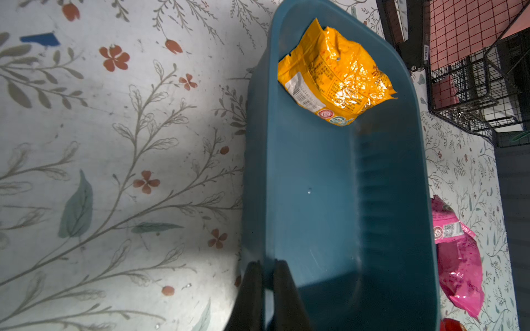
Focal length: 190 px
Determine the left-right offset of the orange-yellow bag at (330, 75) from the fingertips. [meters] 0.054 meters right
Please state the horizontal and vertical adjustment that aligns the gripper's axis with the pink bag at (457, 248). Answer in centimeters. 27.2 centimeters right; 12.8 centimeters down
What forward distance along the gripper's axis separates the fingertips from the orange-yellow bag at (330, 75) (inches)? 4.1 inches
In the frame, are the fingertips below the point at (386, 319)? no
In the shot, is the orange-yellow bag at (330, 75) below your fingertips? no
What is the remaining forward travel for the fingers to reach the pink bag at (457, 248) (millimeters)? 121 millimeters
